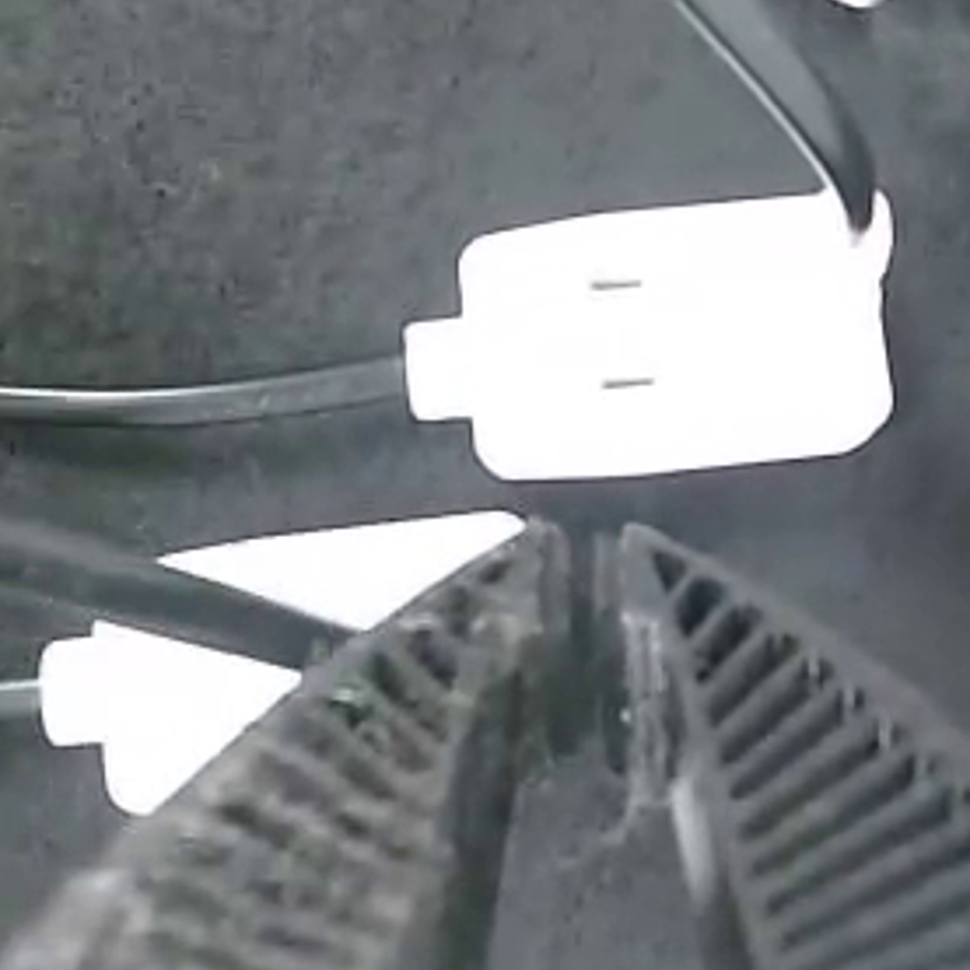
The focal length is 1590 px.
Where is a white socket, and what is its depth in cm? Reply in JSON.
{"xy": [656, 355], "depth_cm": 18.0}
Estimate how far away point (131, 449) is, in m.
0.19
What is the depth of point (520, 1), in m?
0.20
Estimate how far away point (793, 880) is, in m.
0.09
